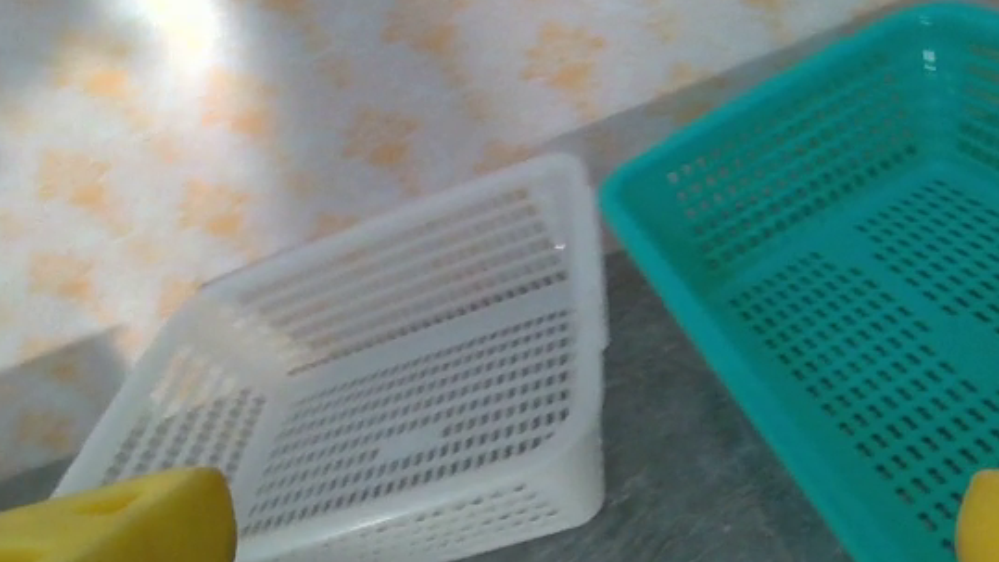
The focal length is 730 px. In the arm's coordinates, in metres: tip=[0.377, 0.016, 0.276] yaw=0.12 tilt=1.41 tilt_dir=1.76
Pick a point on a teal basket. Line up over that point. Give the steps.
Teal basket: pixel (736, 295)
Spot straight below the gripper: below the image
Offset right in the image ≈ -0.008 m
Offset up in the image ≈ 0.308 m
Image right, in the arm's axes = (cos(yaw), sin(yaw)) = (cos(0.12), sin(0.12)) = (0.993, 0.120)
Image up, in the arm's axes = (-sin(yaw), cos(yaw)) = (-0.120, 0.993)
Move = offset right × image right + offset up × image up = -0.008 × (0.993, 0.120) + 0.308 × (-0.120, 0.993) = (-0.045, 0.305) m
Goal = tip + move = (0.377, 0.016) + (-0.045, 0.305) = (0.332, 0.321) m
Distance to move = √((-0.045)² + 0.305²) = 0.308 m
Lined up to begin with (within 0.02 m)? 0.308 ≥ 0.02, so no
